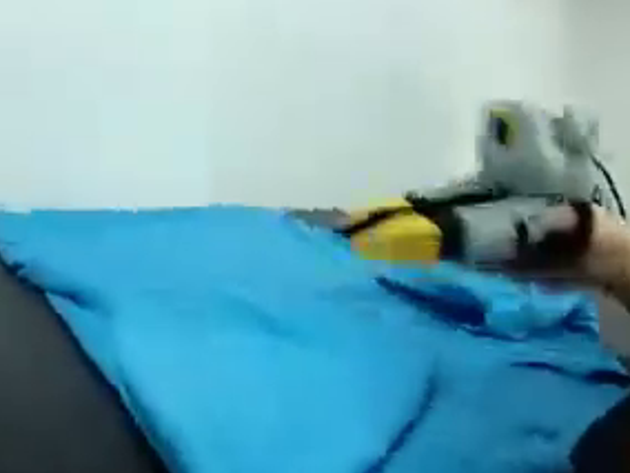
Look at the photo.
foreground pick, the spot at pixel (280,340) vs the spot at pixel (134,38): the spot at pixel (280,340)
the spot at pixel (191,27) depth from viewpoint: 28 inches
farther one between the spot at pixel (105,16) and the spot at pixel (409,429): the spot at pixel (105,16)
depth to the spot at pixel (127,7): 24 inches
